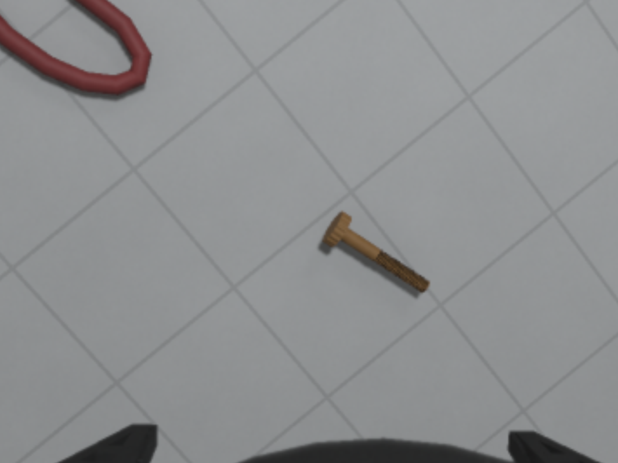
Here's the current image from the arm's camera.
camera depth of the bolt @ (x=371, y=251): 24.6 centimeters
range the point at (x=167, y=152) to the point at (x=208, y=35): 3.9 centimeters
sensor-to-point at (x=476, y=342) distance: 26.3 centimeters
the point at (x=86, y=220) depth from viewpoint: 24.3 centimeters
distance camera to the point at (x=167, y=152): 24.3 centimeters
the point at (x=174, y=453) distance from viewpoint: 25.6 centimeters
